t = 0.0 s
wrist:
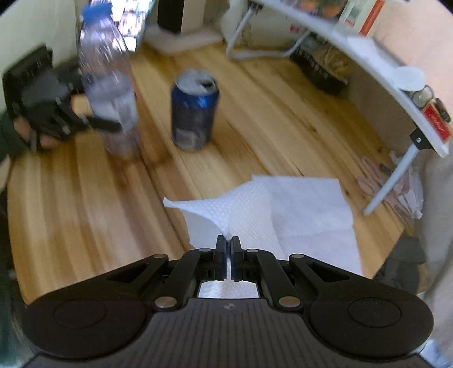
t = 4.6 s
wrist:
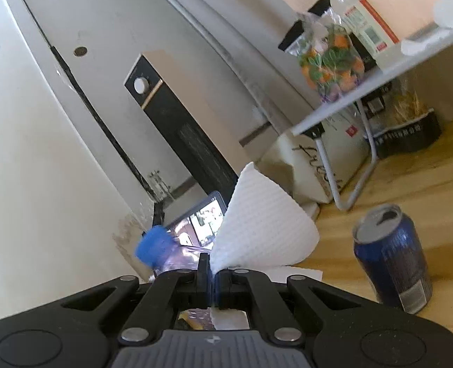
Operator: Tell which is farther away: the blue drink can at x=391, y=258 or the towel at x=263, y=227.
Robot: The more distant is the blue drink can.
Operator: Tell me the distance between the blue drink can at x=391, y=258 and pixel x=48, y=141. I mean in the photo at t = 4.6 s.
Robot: About 0.731 m apart.
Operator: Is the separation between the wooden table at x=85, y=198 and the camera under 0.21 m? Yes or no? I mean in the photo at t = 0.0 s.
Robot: no
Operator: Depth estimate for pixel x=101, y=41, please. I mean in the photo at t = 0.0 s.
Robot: Roughly 0.151 m.
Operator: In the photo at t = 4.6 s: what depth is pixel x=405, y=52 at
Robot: Maybe 0.252 m.
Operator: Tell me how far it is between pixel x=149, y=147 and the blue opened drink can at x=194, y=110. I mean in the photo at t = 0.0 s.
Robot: ~0.115 m
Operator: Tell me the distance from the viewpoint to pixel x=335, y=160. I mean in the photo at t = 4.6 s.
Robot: Estimated at 0.606 m.
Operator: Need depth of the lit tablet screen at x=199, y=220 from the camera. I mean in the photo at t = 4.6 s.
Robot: Approximately 0.497 m.
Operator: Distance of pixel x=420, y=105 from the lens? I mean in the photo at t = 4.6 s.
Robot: 0.438 m or so.
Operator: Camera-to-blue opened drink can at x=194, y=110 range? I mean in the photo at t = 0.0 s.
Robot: 0.261 m, roughly.
